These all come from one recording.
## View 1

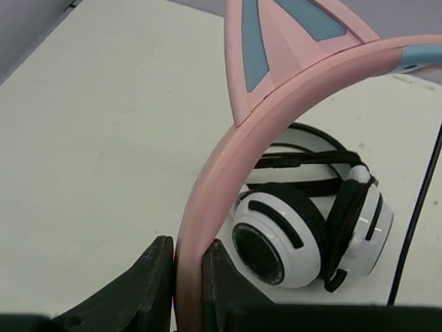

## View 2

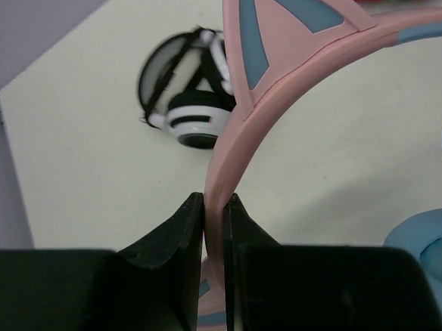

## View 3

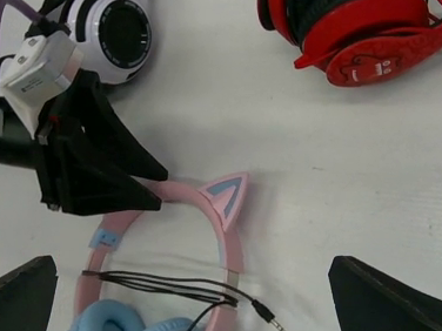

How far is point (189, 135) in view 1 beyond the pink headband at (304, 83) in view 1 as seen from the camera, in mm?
373
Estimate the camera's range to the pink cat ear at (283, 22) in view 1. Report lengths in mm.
134
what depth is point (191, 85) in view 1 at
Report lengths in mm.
549
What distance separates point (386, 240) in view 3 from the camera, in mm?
341
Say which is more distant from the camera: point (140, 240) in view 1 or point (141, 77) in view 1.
point (141, 77) in view 1
